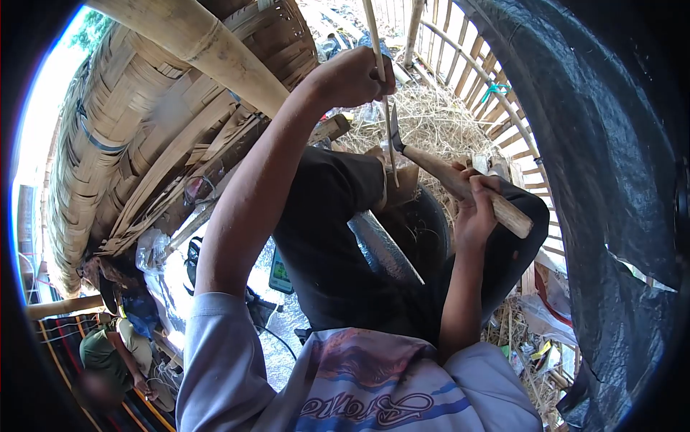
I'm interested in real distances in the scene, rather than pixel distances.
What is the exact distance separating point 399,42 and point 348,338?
1651 millimetres

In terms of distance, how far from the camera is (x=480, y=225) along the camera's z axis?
0.871 feet

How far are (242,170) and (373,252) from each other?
0.423 metres

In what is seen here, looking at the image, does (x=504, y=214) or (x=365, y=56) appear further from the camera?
(x=504, y=214)

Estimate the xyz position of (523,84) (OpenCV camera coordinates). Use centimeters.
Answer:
(50.4, -37.8, 42.1)

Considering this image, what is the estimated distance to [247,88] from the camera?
345 millimetres

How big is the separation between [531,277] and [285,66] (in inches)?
46.12

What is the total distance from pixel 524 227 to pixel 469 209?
4.41 inches

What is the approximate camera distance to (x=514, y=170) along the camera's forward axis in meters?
0.790

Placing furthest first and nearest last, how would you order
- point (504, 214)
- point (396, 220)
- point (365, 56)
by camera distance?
point (396, 220)
point (504, 214)
point (365, 56)

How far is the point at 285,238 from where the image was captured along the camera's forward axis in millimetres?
266

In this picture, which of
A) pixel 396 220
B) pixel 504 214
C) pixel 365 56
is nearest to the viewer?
pixel 365 56

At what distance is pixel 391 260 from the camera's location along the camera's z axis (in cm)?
55.3

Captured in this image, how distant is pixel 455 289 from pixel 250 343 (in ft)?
1.053

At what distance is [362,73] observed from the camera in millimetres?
200

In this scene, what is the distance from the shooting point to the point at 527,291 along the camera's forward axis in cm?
68.8

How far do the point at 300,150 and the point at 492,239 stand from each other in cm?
34.0

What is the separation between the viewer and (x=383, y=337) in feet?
1.014

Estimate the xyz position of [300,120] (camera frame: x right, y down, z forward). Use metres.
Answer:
(-0.048, -0.083, 0.184)

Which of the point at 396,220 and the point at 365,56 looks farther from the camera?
the point at 396,220

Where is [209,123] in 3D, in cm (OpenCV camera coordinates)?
(-36.8, -22.7, 44.7)

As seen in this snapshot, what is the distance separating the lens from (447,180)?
0.313 m
